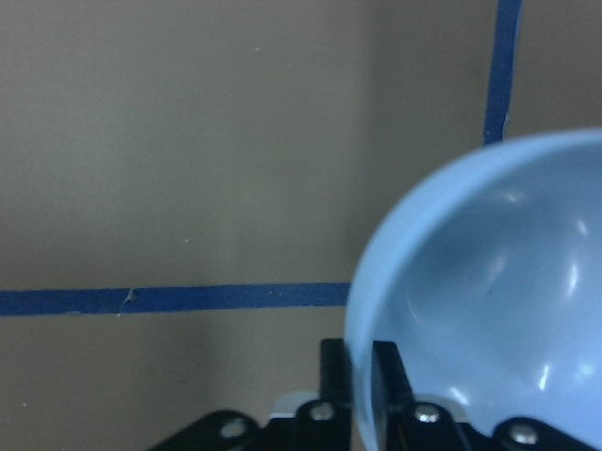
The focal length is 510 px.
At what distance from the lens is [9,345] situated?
198mm

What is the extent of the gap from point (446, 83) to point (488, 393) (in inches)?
4.77

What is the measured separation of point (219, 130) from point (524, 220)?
0.119 metres

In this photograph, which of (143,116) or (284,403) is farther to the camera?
(143,116)

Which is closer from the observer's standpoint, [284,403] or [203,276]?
[284,403]

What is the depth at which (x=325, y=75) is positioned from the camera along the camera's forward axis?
0.194 metres

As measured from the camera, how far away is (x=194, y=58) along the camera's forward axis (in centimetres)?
18.5

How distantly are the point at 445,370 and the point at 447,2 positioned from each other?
141 mm

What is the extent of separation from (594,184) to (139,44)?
6.54 inches

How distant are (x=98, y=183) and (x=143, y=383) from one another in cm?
8.3

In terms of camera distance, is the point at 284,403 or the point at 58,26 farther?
the point at 58,26

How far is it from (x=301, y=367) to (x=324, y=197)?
74 millimetres

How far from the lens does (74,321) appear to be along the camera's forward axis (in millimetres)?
200

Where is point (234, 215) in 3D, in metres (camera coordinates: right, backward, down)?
(-0.026, -0.200, -0.004)

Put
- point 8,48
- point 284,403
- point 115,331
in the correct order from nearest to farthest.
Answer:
point 284,403 < point 8,48 < point 115,331

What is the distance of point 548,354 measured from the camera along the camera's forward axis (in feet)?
0.636

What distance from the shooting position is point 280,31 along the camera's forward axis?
7.38 inches

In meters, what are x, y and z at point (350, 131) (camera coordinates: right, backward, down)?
(0.020, -0.200, -0.037)

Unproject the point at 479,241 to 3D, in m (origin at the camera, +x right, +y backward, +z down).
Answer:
(0.068, -0.195, 0.006)

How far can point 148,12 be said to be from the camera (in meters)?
0.179

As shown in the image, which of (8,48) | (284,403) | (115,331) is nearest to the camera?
(284,403)

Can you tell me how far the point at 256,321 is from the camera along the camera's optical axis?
0.695 feet

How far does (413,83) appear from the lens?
0.200 metres
